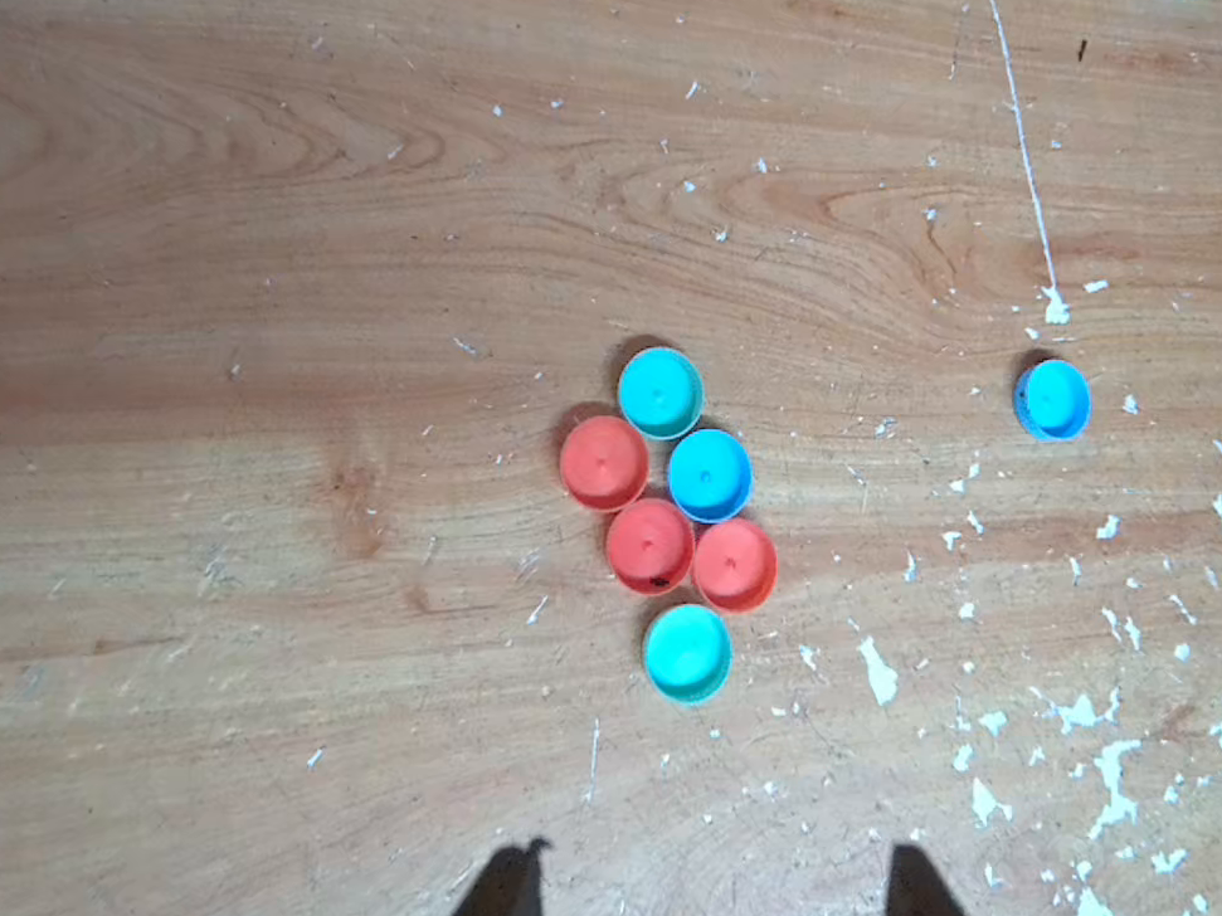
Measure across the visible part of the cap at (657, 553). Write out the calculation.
Actual size ≈ 2.7 cm
Edges: (619, 511), (682, 580)
Size in pixels = √((682 - 619)² + (580 - 511)²) = 93 px
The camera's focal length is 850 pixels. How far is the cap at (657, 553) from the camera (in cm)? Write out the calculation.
Distance from the camera = focal length × actual size / size in pixels = 850 × 2.7 / 93 = 24.7 cm
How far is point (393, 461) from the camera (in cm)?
24.1
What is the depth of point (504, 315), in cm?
25.5
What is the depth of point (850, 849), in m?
0.260
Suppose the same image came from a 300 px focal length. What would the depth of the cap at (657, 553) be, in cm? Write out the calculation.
Distance from the camera = focal length × actual size / size in pixels = 300 × 2.7 / 93 = 8.7 cm
